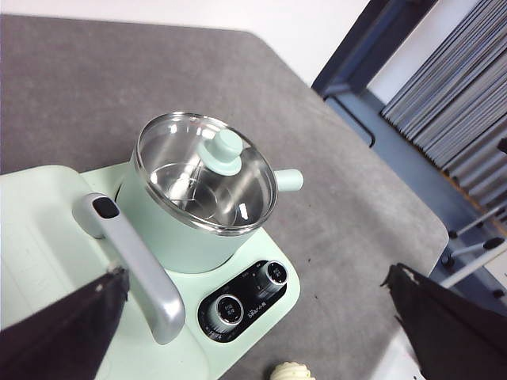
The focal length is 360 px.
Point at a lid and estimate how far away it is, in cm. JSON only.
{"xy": [203, 170], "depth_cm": 38.4}
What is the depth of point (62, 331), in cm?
8.8
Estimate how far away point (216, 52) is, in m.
0.87
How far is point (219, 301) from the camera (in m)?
0.36
